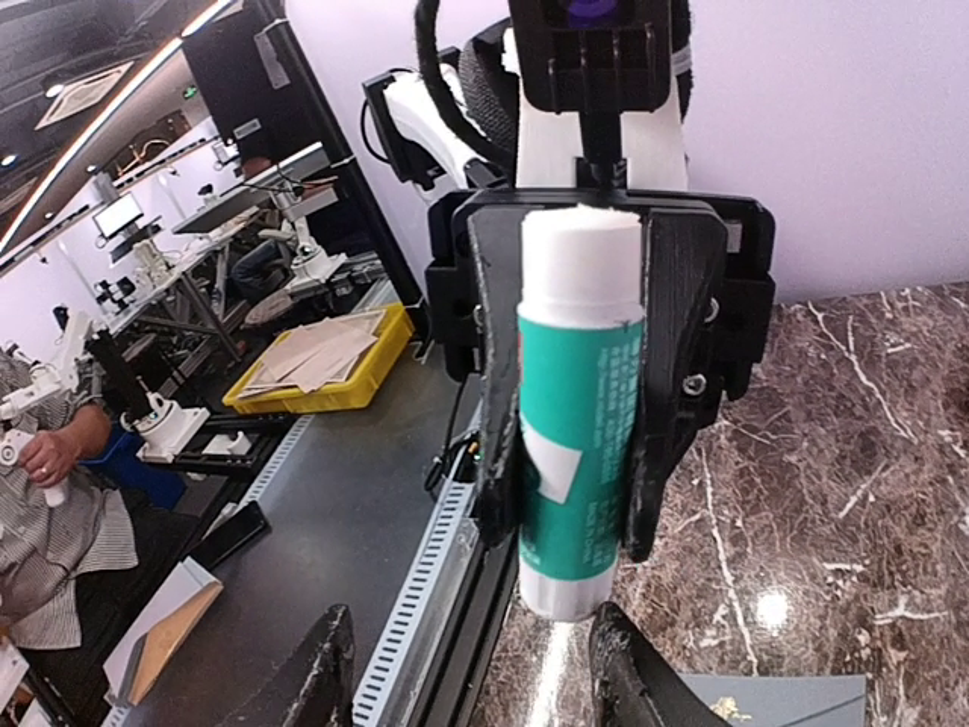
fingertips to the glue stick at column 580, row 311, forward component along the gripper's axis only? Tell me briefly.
0.2 inches forward.
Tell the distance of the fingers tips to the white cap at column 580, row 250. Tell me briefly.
2.9 inches away.
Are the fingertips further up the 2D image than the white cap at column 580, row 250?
No.
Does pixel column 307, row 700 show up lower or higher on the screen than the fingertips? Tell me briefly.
Pixel column 307, row 700 is lower in the picture.
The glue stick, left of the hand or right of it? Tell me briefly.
The glue stick? right.
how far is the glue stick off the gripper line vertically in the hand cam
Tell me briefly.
It's 2.5 inches up.
